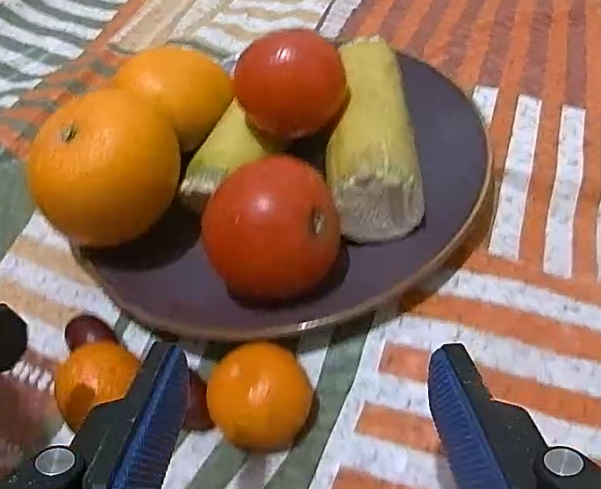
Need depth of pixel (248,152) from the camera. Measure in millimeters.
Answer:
227
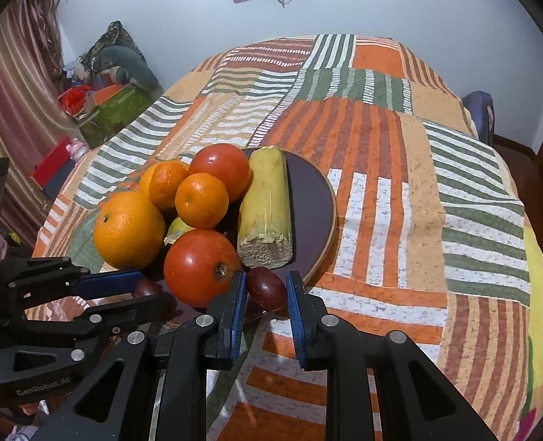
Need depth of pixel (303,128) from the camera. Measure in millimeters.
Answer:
266
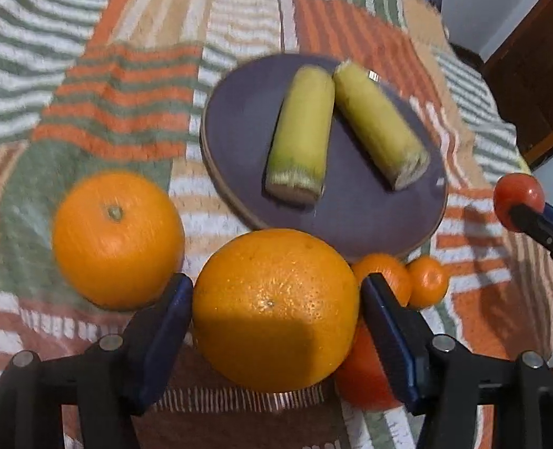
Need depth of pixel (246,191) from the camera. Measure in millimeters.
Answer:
192
